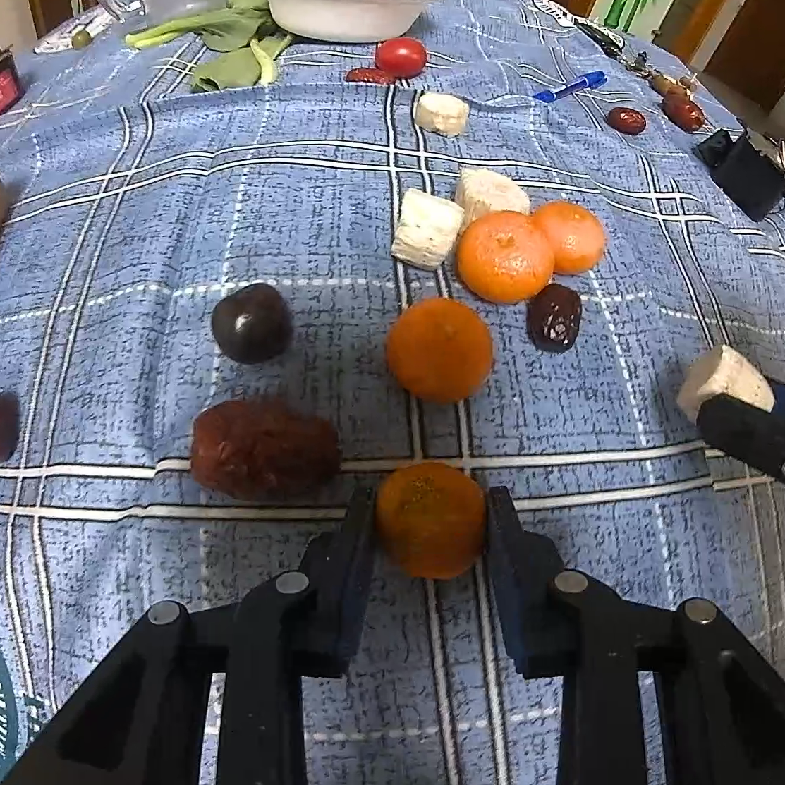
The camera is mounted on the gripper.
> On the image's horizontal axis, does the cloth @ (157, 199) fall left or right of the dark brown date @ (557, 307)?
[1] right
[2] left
[2]
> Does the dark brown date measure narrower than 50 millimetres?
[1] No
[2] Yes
[2]
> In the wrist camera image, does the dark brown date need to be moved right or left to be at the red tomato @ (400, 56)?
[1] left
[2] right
[1]
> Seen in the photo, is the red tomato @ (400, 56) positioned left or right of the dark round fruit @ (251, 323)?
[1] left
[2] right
[2]
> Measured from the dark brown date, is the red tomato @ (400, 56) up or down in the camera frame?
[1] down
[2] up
[2]
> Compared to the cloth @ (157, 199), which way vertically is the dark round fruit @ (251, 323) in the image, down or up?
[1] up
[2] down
[2]
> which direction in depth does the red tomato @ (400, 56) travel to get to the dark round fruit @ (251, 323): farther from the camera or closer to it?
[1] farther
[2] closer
[2]
